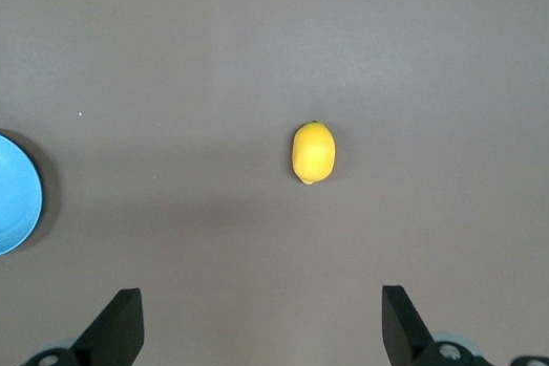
State the lateral offset of the lemon with respect to the gripper tips. Measure in cm.
Right by 4.8 centimeters
in gripper frame, up/down to the lemon? Measure in cm.
Up by 0.1 centimeters
How far does the hand have to reach forward to get level with the lemon? Measure in cm.
39.7 centimeters
